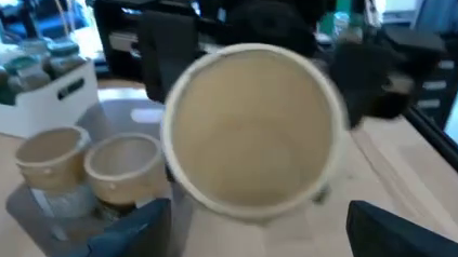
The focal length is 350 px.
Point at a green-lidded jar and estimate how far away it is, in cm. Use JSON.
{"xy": [28, 78], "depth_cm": 46.3}
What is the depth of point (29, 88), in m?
0.461
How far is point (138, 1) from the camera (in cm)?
17.3
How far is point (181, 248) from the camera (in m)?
0.328
